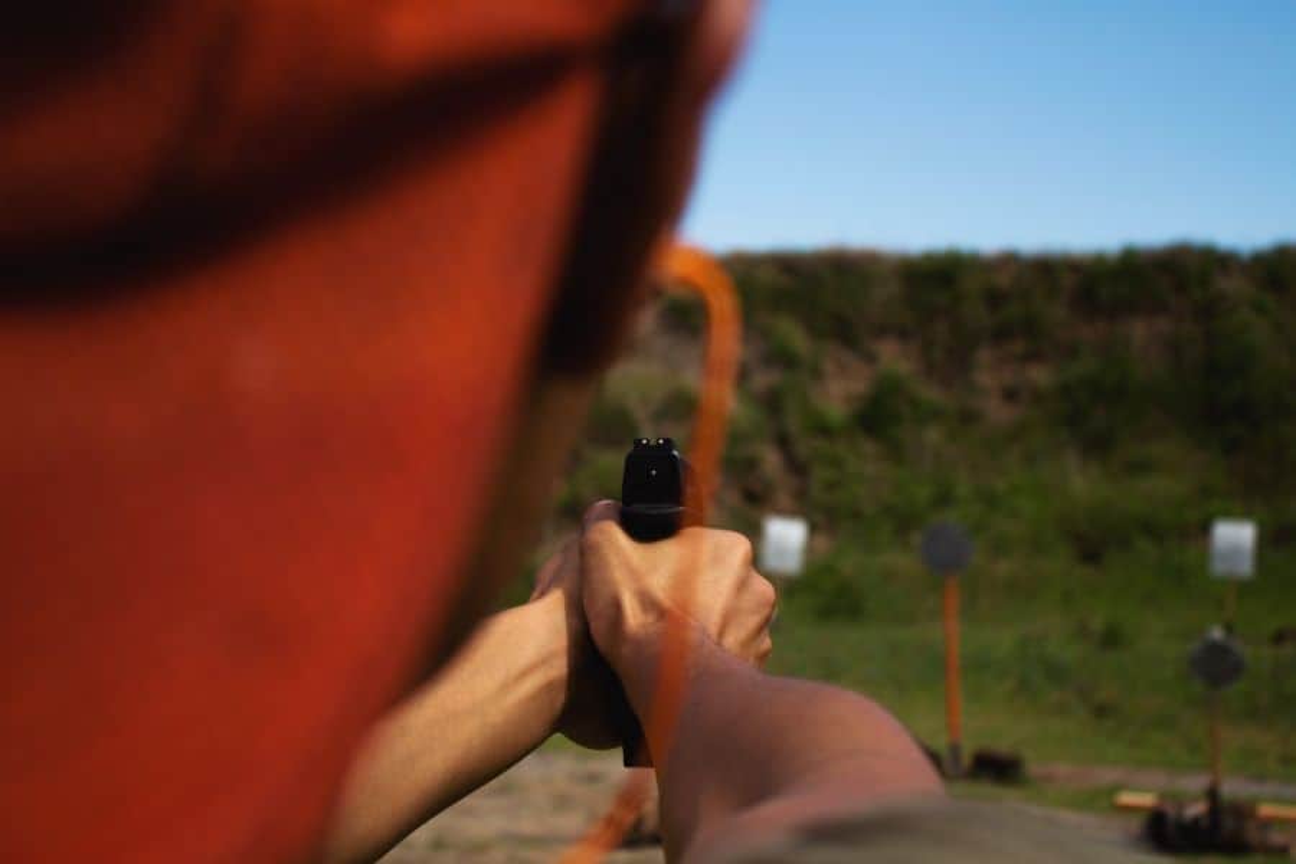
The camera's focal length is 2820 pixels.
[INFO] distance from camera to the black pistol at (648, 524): 47.3 inches
